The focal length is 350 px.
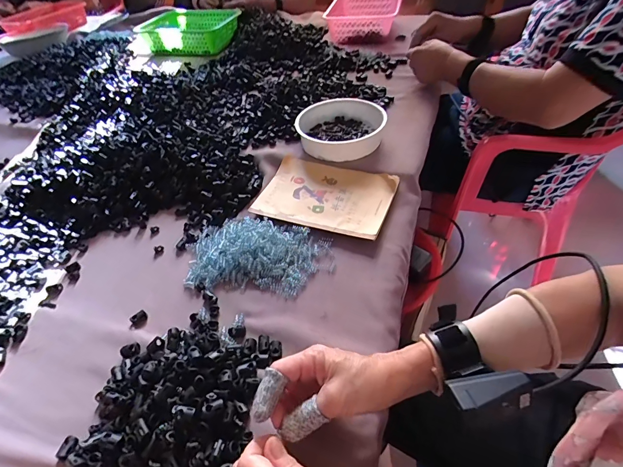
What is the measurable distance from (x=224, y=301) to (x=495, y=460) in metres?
0.373

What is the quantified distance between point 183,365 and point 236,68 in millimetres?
762

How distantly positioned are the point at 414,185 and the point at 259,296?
0.317 metres

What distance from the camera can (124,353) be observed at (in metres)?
0.407

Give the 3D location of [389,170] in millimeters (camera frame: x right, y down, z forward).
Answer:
(132, -107, 584)

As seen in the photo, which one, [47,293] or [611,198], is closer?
[47,293]

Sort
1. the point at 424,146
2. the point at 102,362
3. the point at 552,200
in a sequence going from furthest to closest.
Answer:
the point at 552,200, the point at 424,146, the point at 102,362

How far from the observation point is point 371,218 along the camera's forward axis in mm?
525

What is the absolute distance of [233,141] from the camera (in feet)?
2.225

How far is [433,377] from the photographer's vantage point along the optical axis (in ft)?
1.000

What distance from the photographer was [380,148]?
0.621m

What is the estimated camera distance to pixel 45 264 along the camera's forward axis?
52.3 centimetres

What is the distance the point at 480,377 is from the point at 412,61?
2.458ft

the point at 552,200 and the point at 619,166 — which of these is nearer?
the point at 552,200

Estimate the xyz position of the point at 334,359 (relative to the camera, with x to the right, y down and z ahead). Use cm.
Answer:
(2.0, 11.2, 30.7)

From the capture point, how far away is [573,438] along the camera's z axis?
0.345 m

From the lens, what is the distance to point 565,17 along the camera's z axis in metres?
0.660

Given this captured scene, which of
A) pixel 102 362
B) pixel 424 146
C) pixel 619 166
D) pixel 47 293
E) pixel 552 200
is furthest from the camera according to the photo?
pixel 619 166

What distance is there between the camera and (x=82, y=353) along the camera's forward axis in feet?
1.367

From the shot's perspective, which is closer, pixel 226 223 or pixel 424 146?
pixel 226 223

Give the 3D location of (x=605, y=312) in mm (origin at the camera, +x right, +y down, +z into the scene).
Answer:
(259, 70, 305)

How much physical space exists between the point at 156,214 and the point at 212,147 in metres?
0.161

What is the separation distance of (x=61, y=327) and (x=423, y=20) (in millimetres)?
1683
